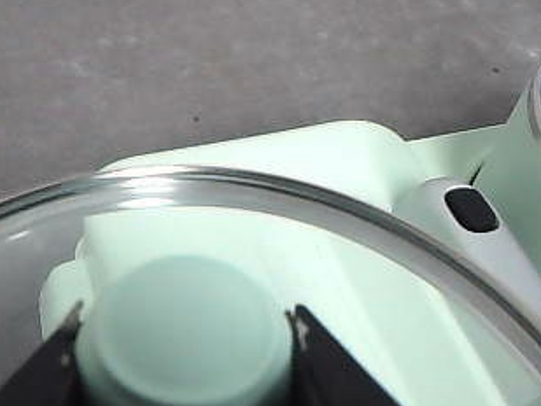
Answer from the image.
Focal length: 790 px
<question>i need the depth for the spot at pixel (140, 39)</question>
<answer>53 centimetres</answer>
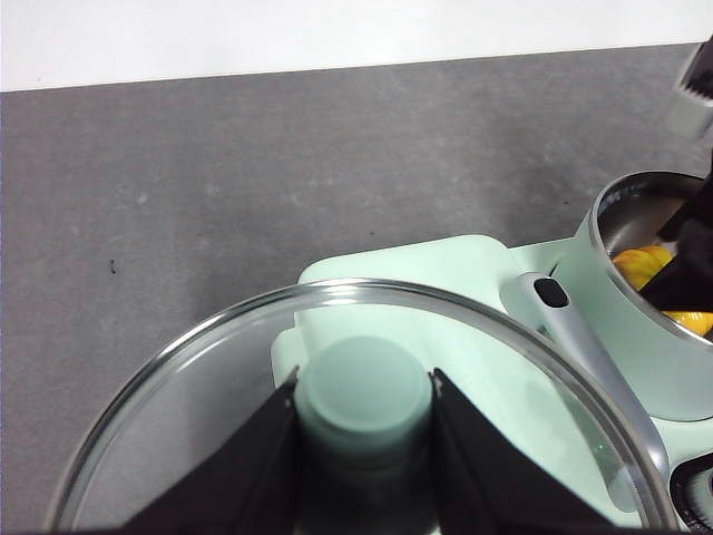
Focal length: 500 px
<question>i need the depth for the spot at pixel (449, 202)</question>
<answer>53 centimetres</answer>
